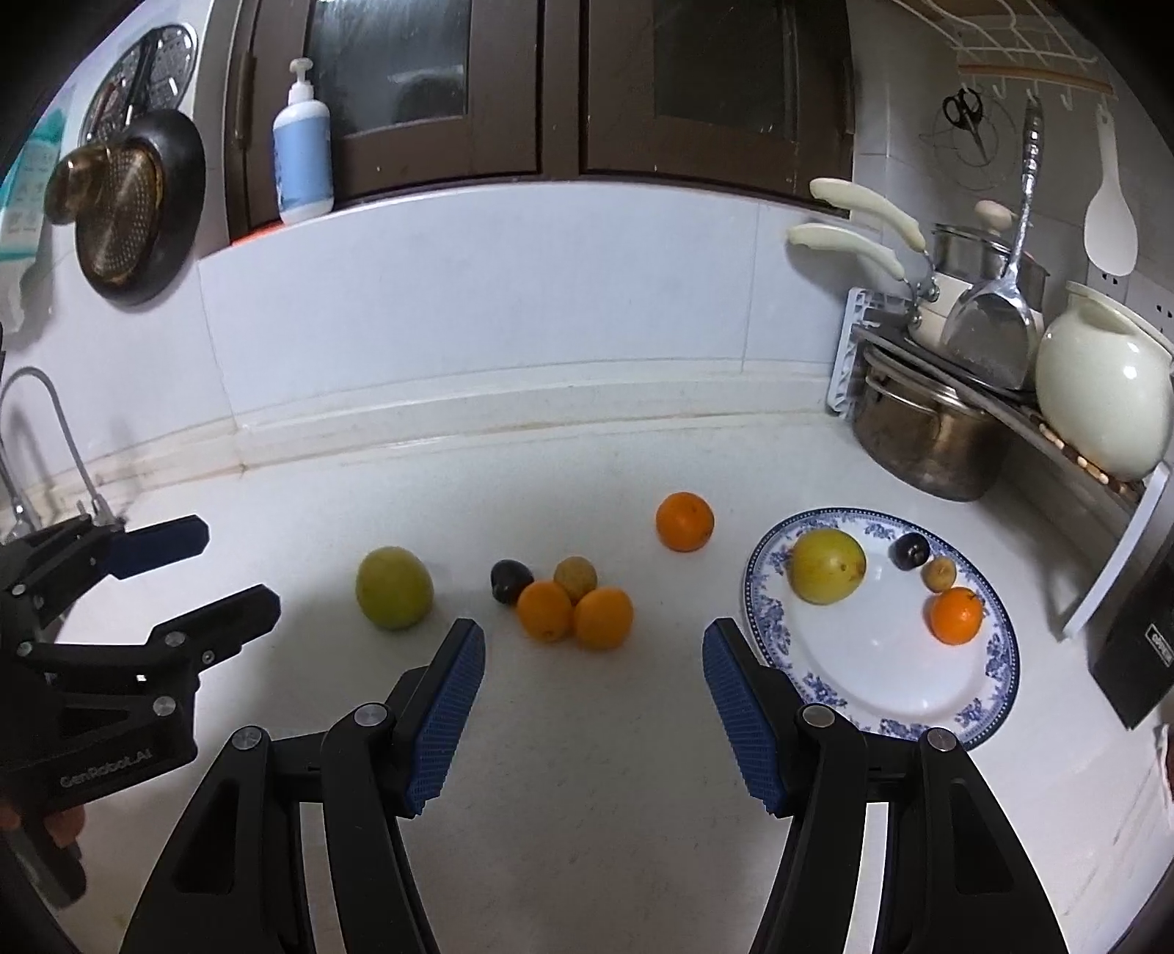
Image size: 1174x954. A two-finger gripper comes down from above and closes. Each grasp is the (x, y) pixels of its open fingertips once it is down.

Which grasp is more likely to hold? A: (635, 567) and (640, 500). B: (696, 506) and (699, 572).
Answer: B

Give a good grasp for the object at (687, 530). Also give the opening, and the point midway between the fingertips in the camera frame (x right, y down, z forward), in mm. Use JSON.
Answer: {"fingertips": [[637, 539], [729, 539]], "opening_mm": 64, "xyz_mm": [61, 24, 306]}

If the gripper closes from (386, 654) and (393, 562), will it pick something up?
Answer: Yes

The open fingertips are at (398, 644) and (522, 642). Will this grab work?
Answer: No

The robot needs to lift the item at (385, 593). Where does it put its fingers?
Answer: [[349, 600], [453, 599]]

